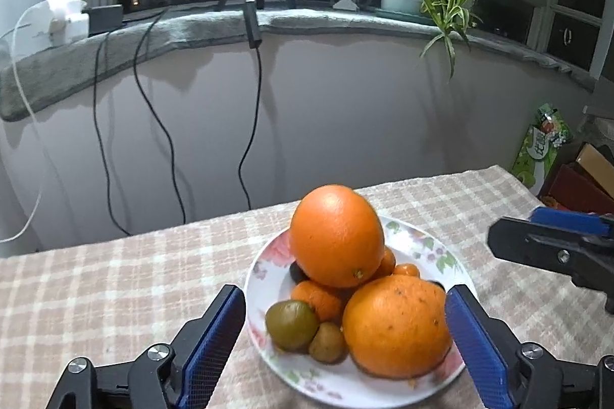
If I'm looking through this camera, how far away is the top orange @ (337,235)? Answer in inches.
7.5 in
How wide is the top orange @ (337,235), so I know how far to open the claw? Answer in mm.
64 mm
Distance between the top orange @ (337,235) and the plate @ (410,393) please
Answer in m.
0.111 m
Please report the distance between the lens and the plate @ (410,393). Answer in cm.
16.3 cm
